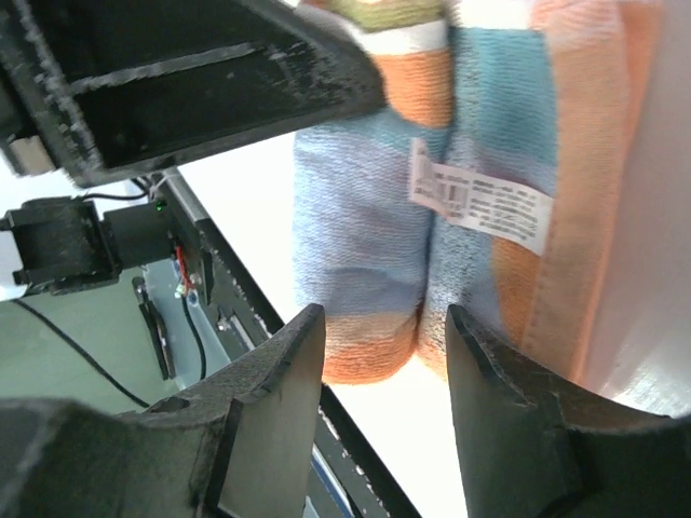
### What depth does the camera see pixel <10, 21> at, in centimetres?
11.2 centimetres

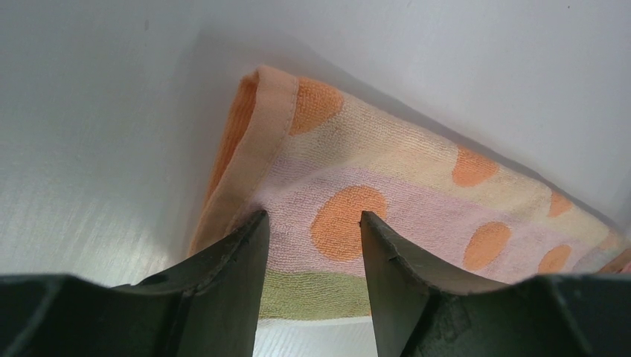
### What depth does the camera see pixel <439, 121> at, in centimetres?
18.5 centimetres

